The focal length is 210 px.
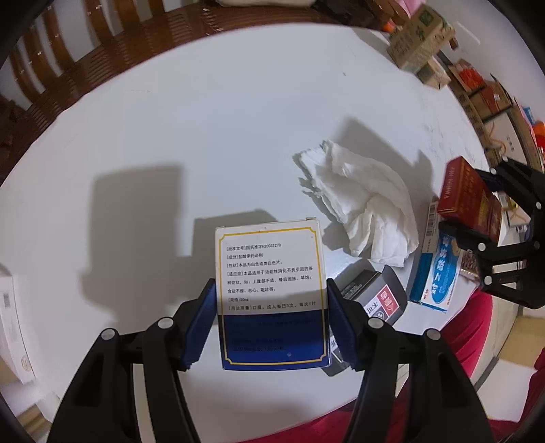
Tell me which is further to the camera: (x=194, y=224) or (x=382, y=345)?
(x=194, y=224)

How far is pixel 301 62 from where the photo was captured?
188 millimetres

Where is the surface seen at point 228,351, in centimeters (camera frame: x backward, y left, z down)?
(-9.6, 2.3, 6.5)

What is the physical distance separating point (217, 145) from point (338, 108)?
0.13 m

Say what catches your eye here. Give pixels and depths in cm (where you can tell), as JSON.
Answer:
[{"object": "white box", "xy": [10, 324]}, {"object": "white round table", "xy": [204, 119], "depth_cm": 16.9}, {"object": "crumpled white tissue", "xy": [361, 211], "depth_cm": 16.4}, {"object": "grey box", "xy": [371, 296], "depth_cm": 14.4}]

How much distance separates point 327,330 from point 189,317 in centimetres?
6.8

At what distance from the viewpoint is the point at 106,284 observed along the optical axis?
0.14m

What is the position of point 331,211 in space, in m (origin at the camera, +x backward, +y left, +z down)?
(-0.174, -0.052, -0.016)

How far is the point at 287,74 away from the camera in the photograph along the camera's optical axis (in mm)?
184

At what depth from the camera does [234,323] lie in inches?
3.97

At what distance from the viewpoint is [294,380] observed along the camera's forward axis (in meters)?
0.16

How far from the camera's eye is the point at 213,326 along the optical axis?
154 millimetres

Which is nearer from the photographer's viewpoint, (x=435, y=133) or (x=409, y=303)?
(x=409, y=303)

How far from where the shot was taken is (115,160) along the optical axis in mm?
155

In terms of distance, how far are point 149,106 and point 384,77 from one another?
0.987ft

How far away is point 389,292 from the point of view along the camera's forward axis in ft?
0.48

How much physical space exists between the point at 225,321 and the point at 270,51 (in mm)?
280

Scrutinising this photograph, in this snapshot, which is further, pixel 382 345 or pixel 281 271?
pixel 281 271
